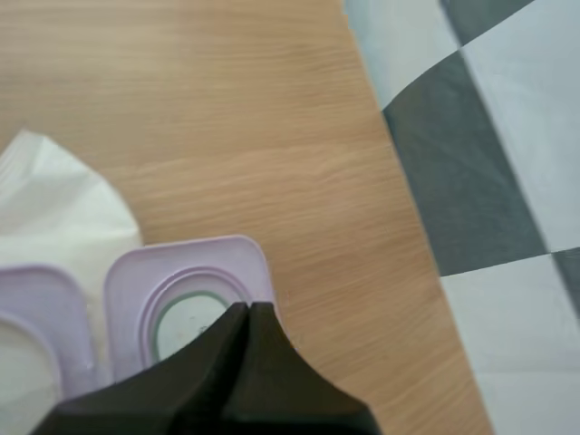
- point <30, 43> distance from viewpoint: 20 cm.
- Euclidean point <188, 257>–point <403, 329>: 18 cm.
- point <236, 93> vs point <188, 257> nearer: Point <188, 257>.
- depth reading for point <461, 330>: 28 cm.
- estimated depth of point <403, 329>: 26 cm.
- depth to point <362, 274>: 26 cm.
